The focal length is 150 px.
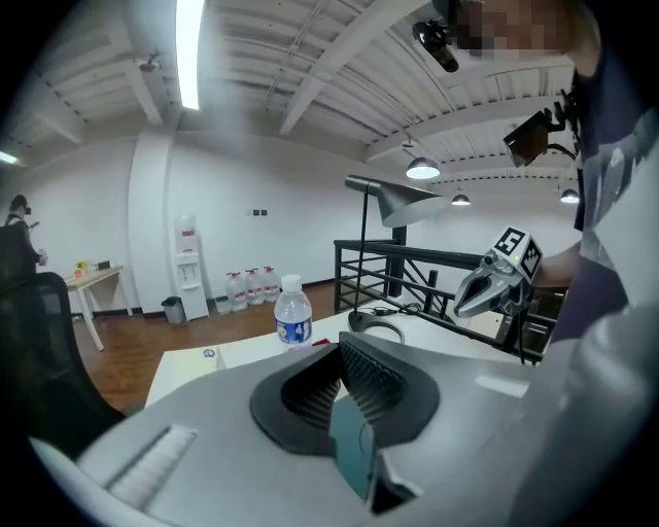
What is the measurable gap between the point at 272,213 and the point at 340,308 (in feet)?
5.78

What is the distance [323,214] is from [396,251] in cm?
204.8

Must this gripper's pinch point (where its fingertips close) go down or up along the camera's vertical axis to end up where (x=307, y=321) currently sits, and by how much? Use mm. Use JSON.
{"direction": "down", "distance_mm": 51}

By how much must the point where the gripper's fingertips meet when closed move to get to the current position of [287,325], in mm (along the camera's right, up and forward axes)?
(-82, -53, 125)

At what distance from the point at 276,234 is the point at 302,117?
78.95 inches

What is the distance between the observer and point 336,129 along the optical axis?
233.2 centimetres

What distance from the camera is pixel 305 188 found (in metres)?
2.51

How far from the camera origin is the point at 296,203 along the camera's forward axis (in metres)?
2.48

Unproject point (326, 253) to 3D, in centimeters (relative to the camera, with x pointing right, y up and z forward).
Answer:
(-13.1, 12.2, 293.9)

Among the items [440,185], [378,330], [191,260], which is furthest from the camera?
[440,185]

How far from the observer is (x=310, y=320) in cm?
25.9

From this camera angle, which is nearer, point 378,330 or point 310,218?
point 378,330

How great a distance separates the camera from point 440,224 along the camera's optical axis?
13.646ft

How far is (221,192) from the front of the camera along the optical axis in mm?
1857

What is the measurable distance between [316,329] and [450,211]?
5.17 m

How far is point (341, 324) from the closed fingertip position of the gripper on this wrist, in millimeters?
425

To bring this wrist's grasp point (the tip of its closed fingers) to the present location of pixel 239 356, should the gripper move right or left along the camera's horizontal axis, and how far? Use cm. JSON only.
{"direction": "left", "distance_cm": 25.1}

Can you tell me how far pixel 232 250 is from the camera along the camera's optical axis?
6.776ft

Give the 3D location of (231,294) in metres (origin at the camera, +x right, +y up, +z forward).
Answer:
(-1.444, -0.491, 1.933)

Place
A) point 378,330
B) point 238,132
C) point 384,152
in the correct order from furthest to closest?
point 384,152, point 238,132, point 378,330

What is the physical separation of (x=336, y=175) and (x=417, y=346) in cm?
301.4

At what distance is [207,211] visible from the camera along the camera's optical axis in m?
1.79

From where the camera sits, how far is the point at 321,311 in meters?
2.13

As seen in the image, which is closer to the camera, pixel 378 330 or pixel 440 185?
pixel 378 330

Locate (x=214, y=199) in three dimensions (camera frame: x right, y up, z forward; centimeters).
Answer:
(-169.7, 87.0, 181.8)

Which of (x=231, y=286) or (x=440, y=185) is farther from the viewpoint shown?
(x=440, y=185)

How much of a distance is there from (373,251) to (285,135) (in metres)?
2.47
